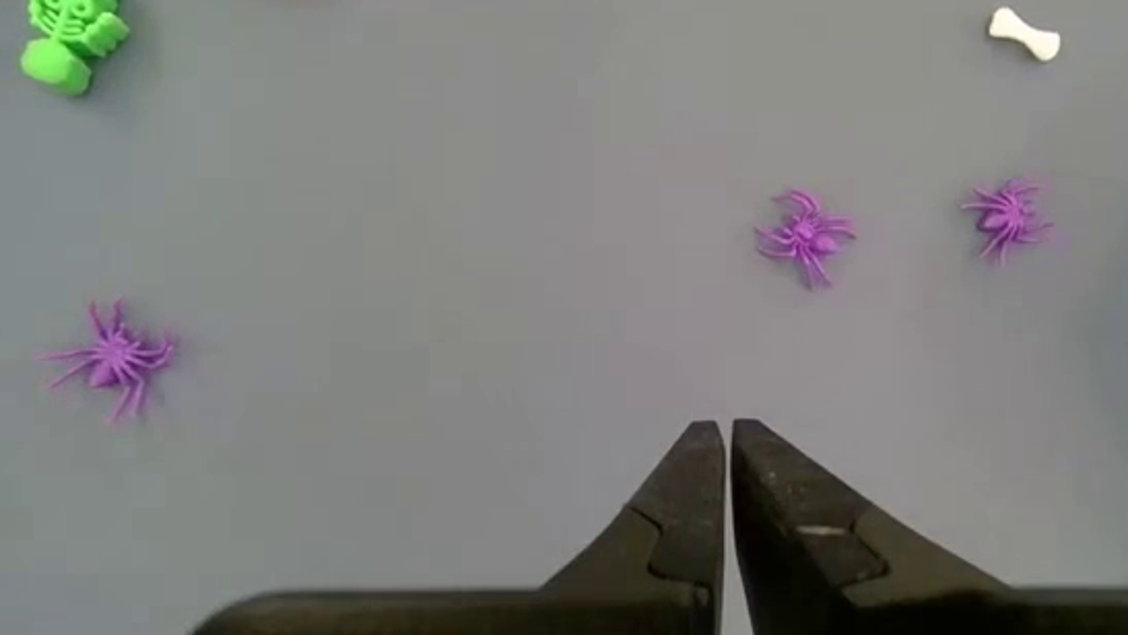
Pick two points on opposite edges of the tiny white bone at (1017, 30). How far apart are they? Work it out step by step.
Actual size ≈ 2.7 cm
Opposite edges: (990, 18), (1059, 50)
Size in pixels = √((1059 - 990)² + (50 - 18)²) = 76 px
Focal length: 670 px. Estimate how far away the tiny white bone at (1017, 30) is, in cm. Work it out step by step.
Depth = focal length × actual size / size in pixels = 670 × 2.7 / 76 = 23.8 cm
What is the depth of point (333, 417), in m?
0.194
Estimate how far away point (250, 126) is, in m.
0.192
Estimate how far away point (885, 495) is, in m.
0.221
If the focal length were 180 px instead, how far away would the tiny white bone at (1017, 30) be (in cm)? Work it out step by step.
Depth = focal length × actual size / size in pixels = 180 × 2.7 / 76 = 6.4 cm
